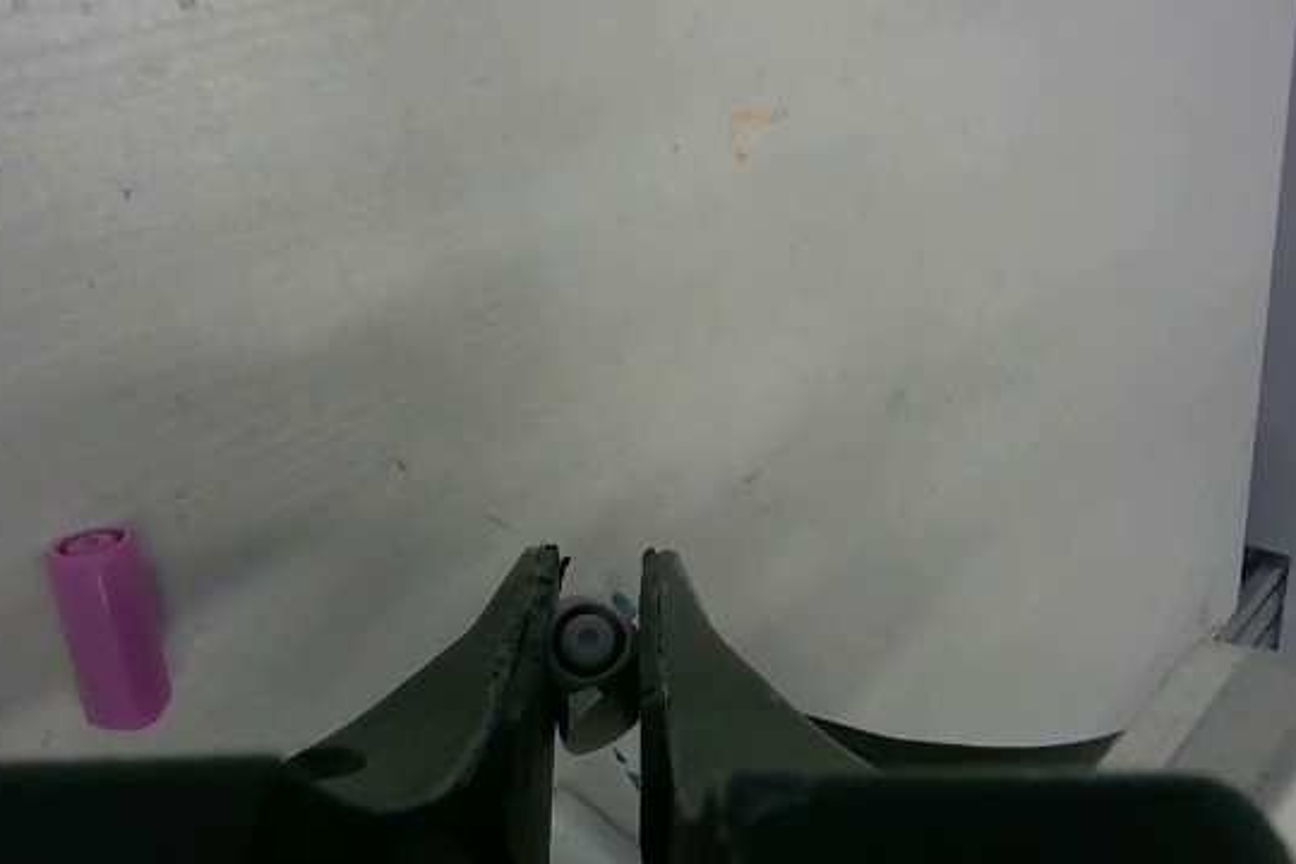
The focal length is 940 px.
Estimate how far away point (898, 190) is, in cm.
25.7
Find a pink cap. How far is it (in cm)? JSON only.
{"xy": [97, 570], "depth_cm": 14.0}
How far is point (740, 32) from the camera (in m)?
0.21
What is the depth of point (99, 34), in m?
0.13
